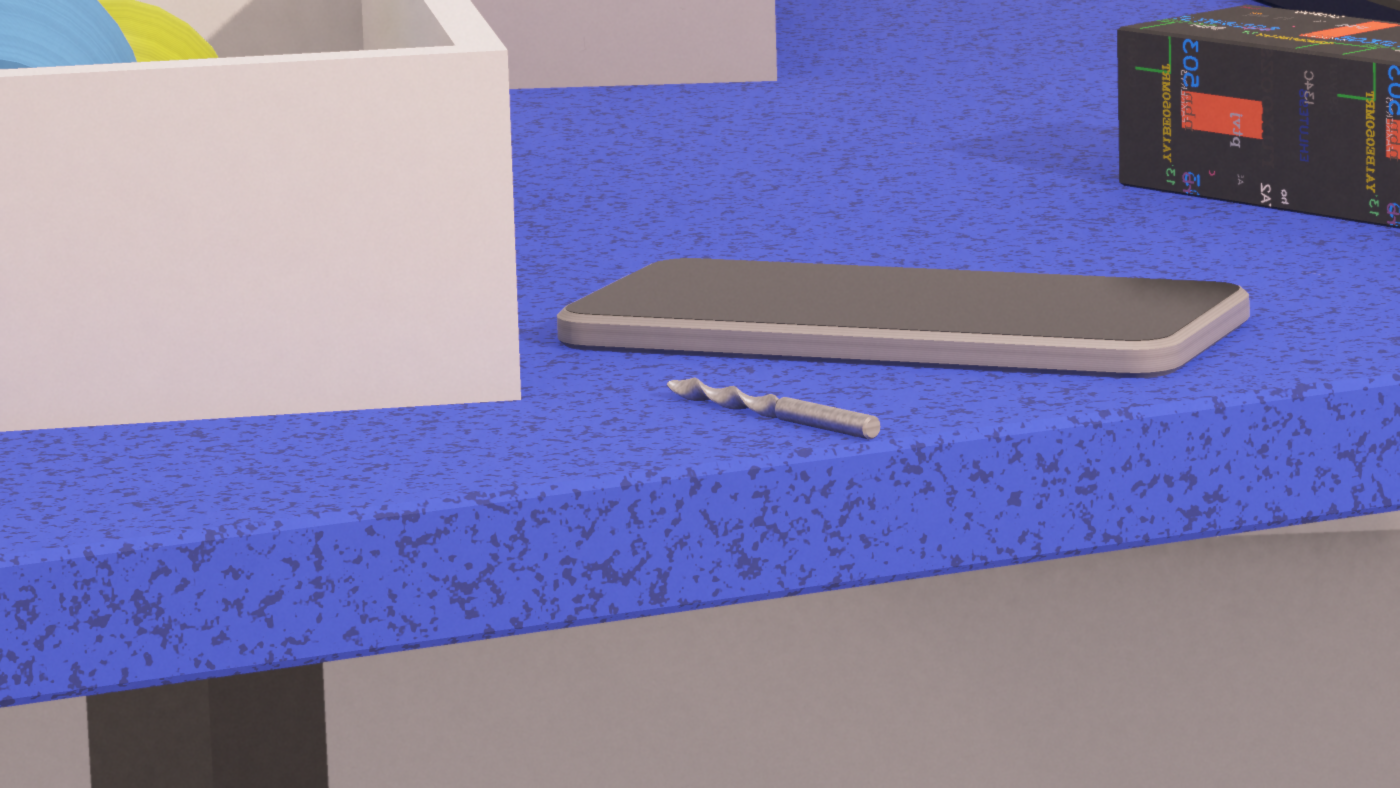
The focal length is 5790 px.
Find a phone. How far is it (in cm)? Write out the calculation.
Pixel: (907, 317)
Edges: (573, 302), (1231, 332)
Size in pixels = sqrt((1231 - 573)^2 + (332 - 302)^2) = 659 px
Actual size ≈ 14.6 cm
Distance = focal length * actual size / size in pixels = 5790 * 14.6 / 659 = 128.3 cm
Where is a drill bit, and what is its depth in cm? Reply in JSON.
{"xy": [782, 408], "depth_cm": 119.6}
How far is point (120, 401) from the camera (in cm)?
121.5
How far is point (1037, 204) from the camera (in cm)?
143.2
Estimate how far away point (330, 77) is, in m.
1.21
